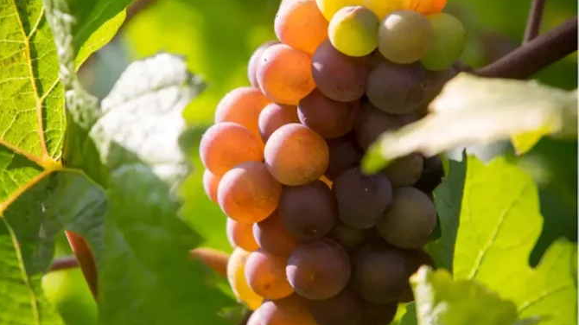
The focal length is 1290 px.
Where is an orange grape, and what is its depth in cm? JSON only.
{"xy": [248, 193], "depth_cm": 31.9}
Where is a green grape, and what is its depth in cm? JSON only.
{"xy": [444, 41], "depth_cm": 31.3}
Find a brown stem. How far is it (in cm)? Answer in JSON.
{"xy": [535, 54], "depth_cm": 35.0}
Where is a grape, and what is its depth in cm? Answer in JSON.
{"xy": [318, 269], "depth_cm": 31.7}
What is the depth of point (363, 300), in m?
0.33
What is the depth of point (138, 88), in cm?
32.6
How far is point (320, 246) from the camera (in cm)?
32.0
